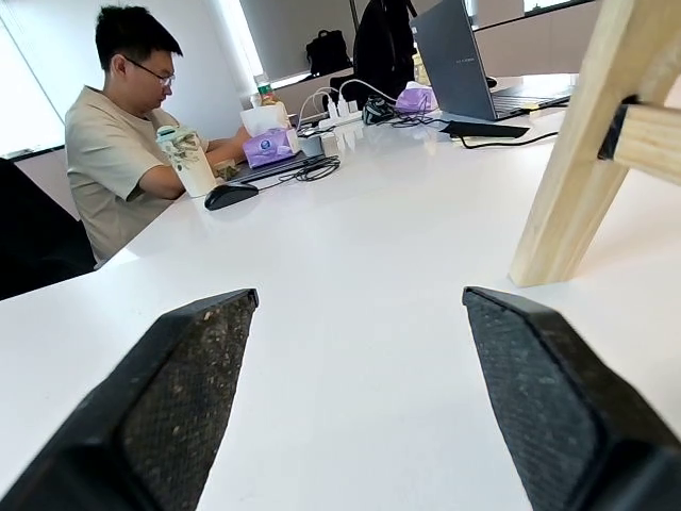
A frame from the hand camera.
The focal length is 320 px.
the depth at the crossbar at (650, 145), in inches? 5.2
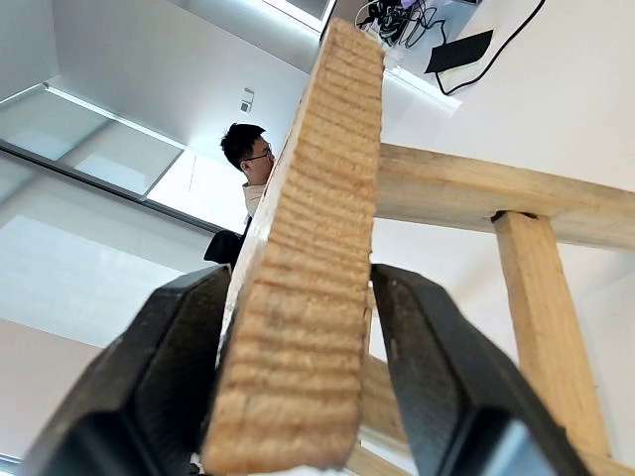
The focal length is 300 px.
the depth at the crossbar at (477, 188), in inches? 4.9
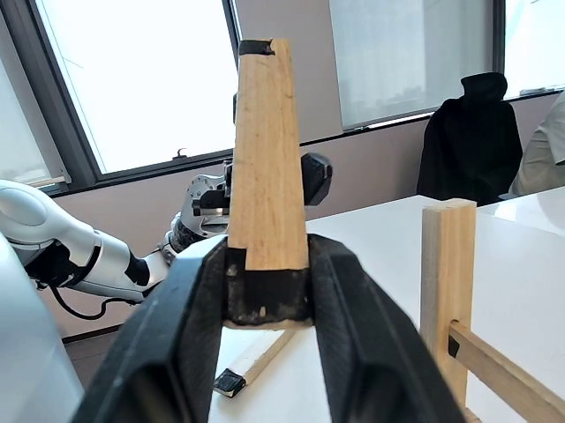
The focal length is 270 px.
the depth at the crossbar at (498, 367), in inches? 6.8
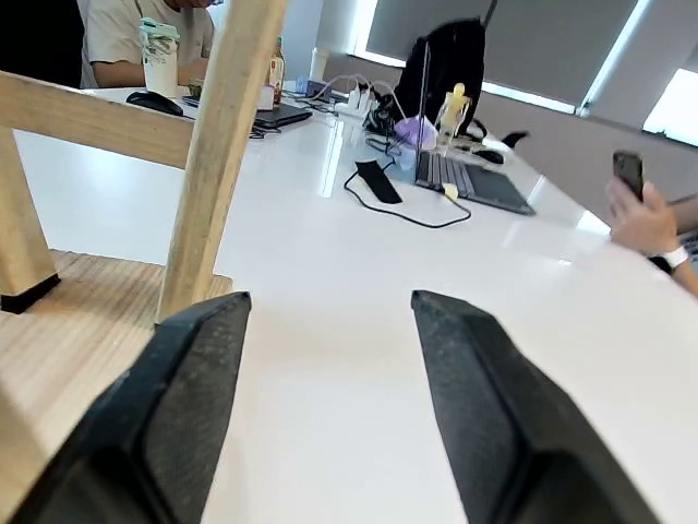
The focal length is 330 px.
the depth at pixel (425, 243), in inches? 17.4
